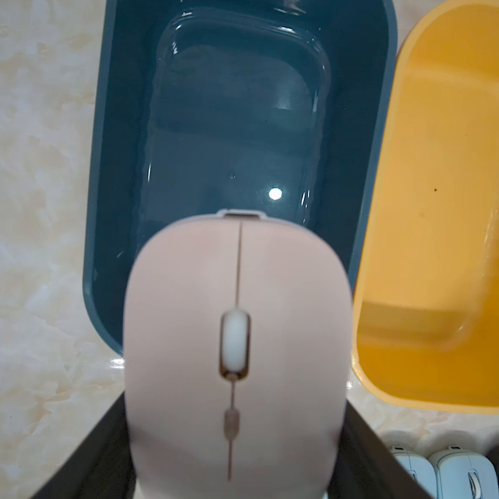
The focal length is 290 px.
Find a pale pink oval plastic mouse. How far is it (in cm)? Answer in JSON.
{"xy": [220, 262], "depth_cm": 6.4}
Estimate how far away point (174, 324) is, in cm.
6.6
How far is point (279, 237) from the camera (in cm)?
6.4
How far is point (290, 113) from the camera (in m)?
0.222
